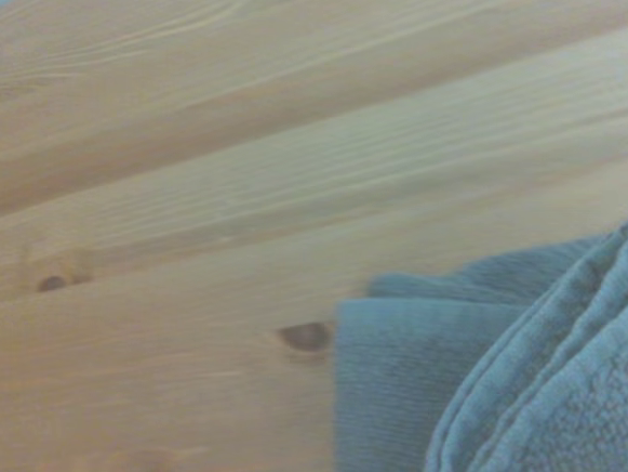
How far away from the viewer does the spot at pixel (309, 237) sit?
A: 7 cm
B: 12 cm
C: 32 cm
D: 19 cm
C

Identify the one closer to the camera: the spot at pixel (2, 29) or the spot at pixel (21, 303).
A: the spot at pixel (21, 303)
B: the spot at pixel (2, 29)
A

Can you tell how far the spot at pixel (131, 34) is from the camera?
A: 41 cm
B: 68 cm
C: 25 cm
D: 15 cm
A

Can you see whether the spot at pixel (349, 46) or the spot at pixel (596, 197) is farther from the camera?
A: the spot at pixel (349, 46)
B: the spot at pixel (596, 197)
A

Tell me the distance from the viewpoint to the spot at pixel (298, 125).
A: 9 cm
B: 22 cm
C: 35 cm
D: 14 cm
C

